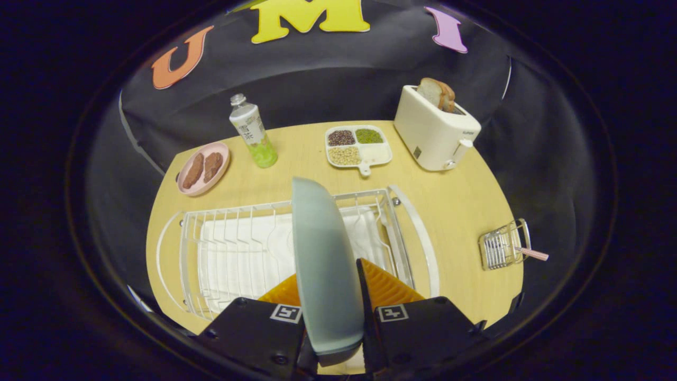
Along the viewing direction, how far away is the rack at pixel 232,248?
around 26.9cm
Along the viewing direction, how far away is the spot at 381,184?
around 37.1cm
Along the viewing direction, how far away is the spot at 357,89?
around 46.2cm
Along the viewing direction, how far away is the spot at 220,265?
around 24.5cm
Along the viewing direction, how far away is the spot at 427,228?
around 30.9cm
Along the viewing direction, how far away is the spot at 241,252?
around 26.6cm
